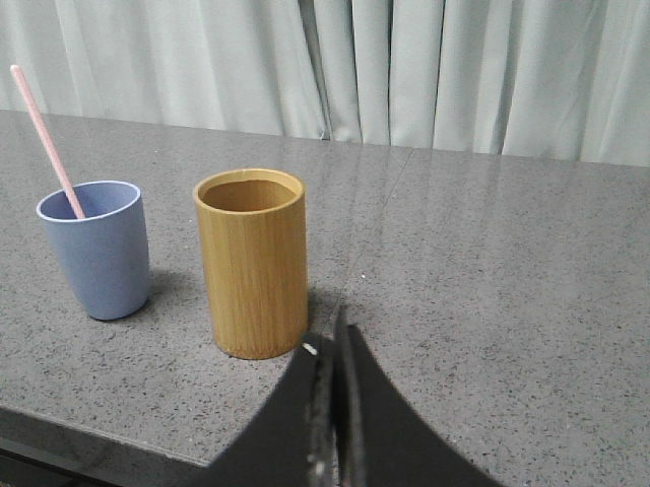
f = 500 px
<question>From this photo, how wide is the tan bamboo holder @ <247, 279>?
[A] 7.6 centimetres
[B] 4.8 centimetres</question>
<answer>[A] 7.6 centimetres</answer>
